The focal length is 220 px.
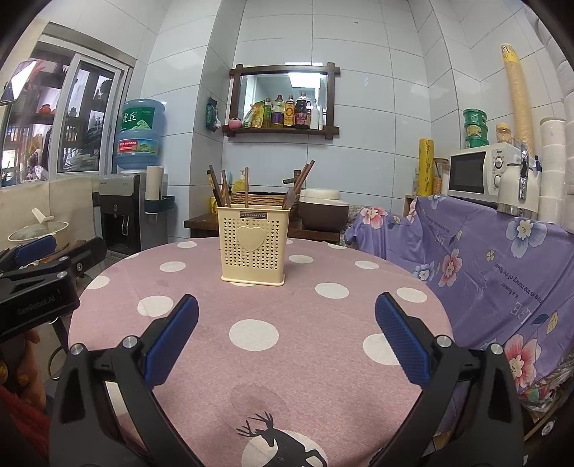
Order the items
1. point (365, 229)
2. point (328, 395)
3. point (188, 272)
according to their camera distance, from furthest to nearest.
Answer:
point (365, 229) → point (188, 272) → point (328, 395)

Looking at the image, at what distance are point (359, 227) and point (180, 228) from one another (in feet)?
3.123

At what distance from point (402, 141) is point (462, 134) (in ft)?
1.501

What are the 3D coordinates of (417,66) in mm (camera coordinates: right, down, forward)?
(997, -1256, 1088)

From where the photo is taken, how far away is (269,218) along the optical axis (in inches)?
15.96

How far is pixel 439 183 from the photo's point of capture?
3.400 ft

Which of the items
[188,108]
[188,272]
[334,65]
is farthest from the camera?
[334,65]

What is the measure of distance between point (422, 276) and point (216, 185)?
955 mm

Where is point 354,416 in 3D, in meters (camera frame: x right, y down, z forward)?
(0.066, 0.179, 0.150)

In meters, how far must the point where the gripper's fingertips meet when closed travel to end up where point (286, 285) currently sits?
0.324

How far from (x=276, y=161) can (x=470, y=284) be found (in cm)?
128.2

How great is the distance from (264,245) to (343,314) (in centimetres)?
19.2

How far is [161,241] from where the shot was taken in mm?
1122

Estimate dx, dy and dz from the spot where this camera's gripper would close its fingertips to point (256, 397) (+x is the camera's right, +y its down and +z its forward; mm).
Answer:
(-31, 131, 47)

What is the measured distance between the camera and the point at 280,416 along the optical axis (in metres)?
0.154

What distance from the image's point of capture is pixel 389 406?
0.156 m

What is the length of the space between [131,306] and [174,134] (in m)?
1.076

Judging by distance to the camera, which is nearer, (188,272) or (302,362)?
(302,362)

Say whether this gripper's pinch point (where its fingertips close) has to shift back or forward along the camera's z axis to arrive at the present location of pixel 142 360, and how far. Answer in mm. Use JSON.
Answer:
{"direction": "back", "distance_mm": 74}

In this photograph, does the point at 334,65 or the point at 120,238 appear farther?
the point at 334,65

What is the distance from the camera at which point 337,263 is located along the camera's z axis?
0.590 metres

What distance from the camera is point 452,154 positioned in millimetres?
858

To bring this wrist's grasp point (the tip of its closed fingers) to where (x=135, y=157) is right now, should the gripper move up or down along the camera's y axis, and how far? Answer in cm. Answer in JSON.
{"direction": "up", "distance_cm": 41.8}

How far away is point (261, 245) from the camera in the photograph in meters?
0.421

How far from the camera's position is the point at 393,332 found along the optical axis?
8.6cm

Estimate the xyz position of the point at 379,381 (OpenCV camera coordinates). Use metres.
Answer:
(0.106, 0.171, 0.193)

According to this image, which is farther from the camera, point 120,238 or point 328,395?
point 120,238
